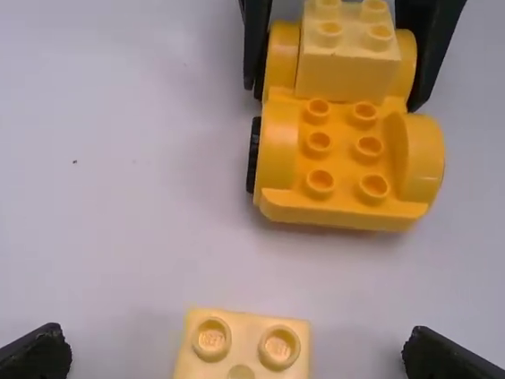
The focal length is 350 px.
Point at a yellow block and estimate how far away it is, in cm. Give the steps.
Pixel: (242, 365)
Endpoints: (176, 369), (308, 371)
Apparent size = √((308 − 176)² + (371 − 369)²) = 132 px
True size ≈ 3.1 cm
Distance from the camera = focal length × true size ÷ apparent size = 350 × 3.1 ÷ 132 = 8.2 cm
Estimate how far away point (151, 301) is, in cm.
11.0
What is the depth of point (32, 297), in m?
0.110
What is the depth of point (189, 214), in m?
0.127
